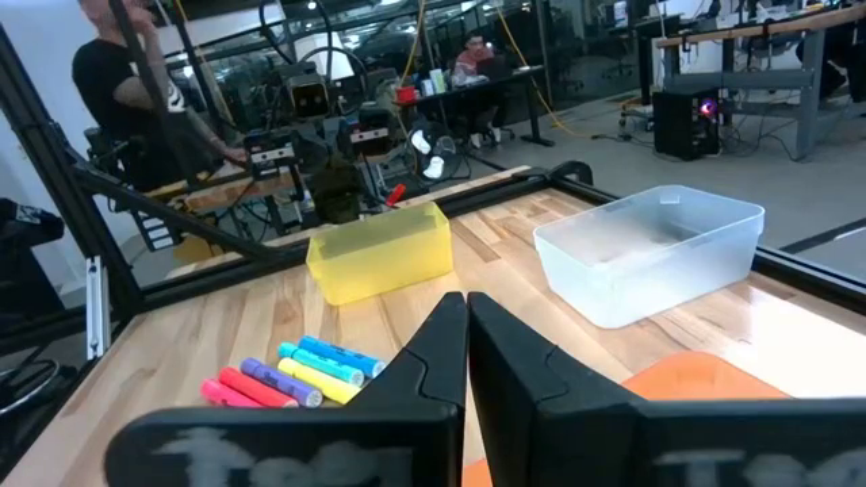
What planar move lines the claw up with the purple highlighter, no forward motion? Measure in centimetres.

left: 17.1 cm; down: 21.1 cm

Along the gripper's axis, how far is the purple highlighter ahead of the jaws? Measure in centimetres.

25.6 cm

